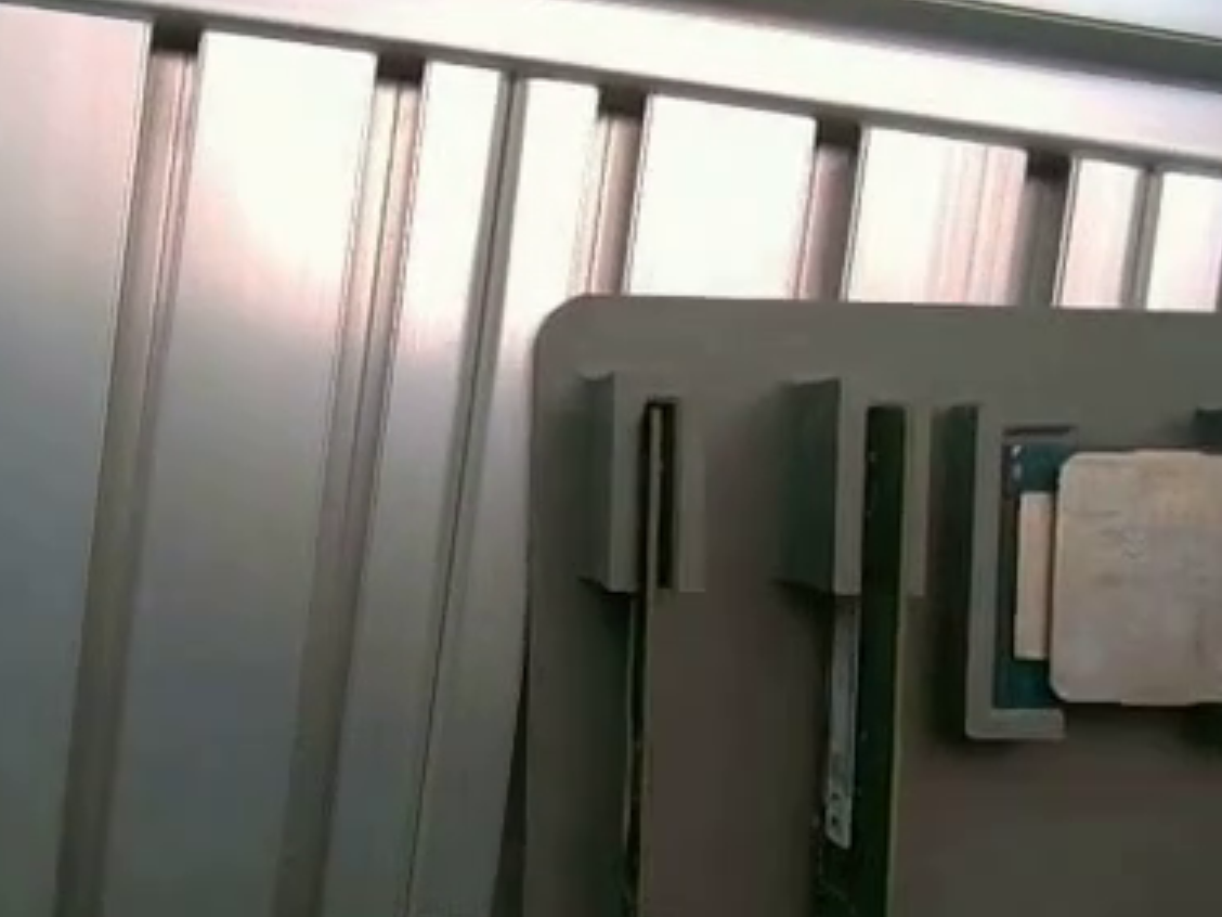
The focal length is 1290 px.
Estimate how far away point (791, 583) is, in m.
0.23
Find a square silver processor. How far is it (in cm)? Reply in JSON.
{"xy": [1171, 573], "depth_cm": 21.6}
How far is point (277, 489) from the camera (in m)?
0.23
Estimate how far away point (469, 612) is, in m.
0.23
